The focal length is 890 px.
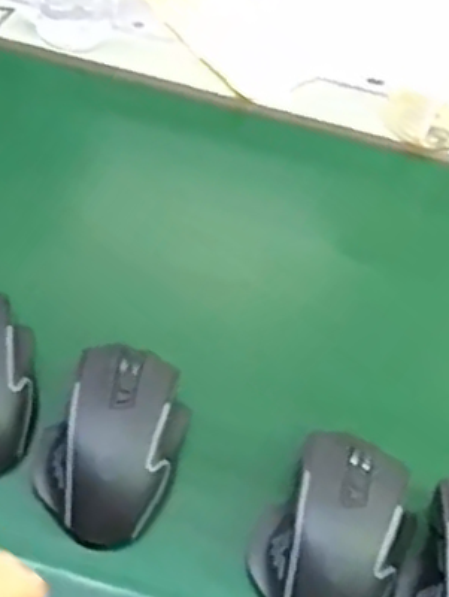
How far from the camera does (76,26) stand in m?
0.715

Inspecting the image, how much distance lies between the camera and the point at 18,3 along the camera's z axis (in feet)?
2.419

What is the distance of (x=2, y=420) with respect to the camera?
474mm

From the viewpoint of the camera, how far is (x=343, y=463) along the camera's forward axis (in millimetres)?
484

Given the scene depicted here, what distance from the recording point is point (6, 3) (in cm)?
74.0

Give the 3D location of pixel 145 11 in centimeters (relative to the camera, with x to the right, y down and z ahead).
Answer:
(-6.6, -23.4, 74.3)

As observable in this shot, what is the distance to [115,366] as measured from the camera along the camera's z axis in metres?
0.497

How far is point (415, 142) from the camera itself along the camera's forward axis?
72.1 cm

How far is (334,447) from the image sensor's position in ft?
1.625

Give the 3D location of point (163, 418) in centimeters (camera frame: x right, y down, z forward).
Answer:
(-3.3, 6.5, 48.1)

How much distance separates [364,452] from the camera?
1.639ft
